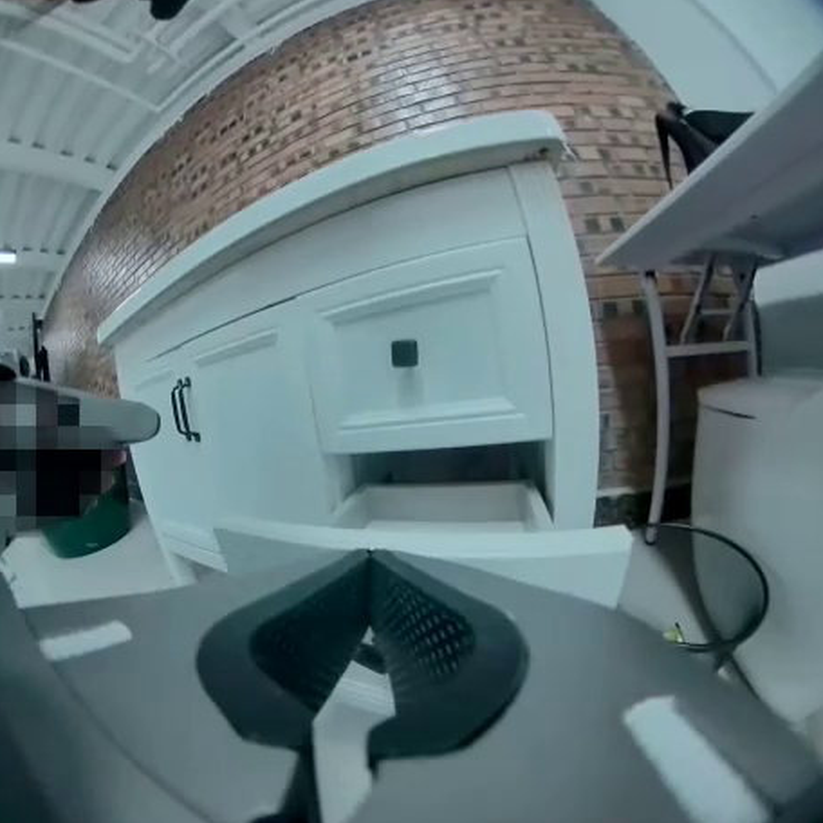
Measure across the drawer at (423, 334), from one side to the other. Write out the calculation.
True size ≈ 21.4 cm
Edge pixels: (413, 260), (440, 446)
Size in the image = √((440 - 413)² + (446 - 260)²) = 188 px
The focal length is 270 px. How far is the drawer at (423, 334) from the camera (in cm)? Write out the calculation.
Distance = focal length · true size / size in the image = 270 · 21.4 / 188 = 30.7 cm
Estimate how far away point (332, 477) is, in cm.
38.3
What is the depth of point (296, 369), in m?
0.364
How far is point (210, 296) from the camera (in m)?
0.409
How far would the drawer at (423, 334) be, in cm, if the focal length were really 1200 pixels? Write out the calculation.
Distance = focal length · true size / size in the image = 1200 · 21.4 / 188 = 136.6 cm
